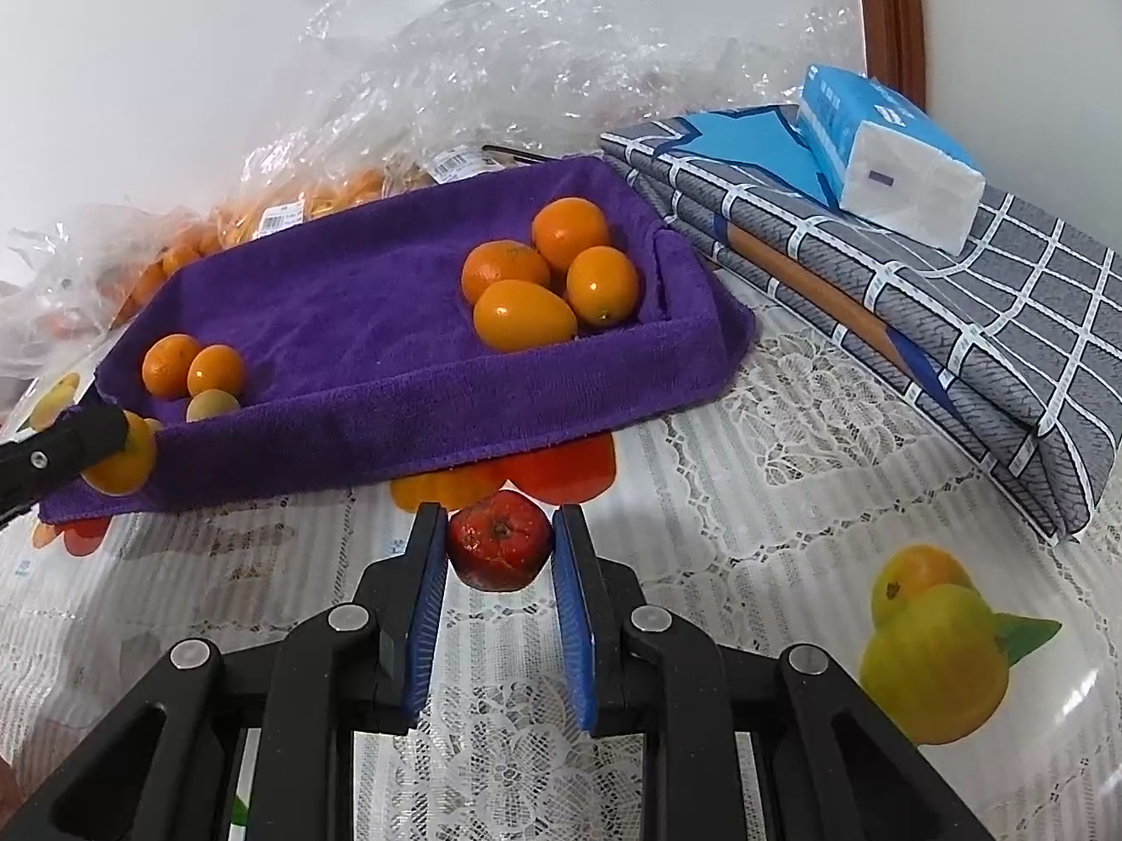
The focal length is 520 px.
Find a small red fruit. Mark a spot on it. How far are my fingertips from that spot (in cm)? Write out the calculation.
Where the fingertips would meet: pixel (504, 529), depth ~ 12.9 cm
Small red fruit: pixel (498, 539), depth ~ 10.8 cm
Forward = object depth - fingertip depth = 10.8 - 12.9 = -2.1 cm
Right of the fingertips ~ -0.1 cm
Down from the fingertips ~ -0.4 cm
Straight-line distance = sqrt(forward**2 + right**2 + down**2) = sqrt((-2.1)**2 + (-0.1)**2 + (-0.4)**2) = 2.1 cm
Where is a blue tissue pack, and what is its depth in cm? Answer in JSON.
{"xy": [889, 157], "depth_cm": 19.1}
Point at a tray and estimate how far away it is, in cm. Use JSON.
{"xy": [404, 436], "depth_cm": 18.1}
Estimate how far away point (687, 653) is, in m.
0.069
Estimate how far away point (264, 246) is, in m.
0.341
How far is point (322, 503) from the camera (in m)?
0.190
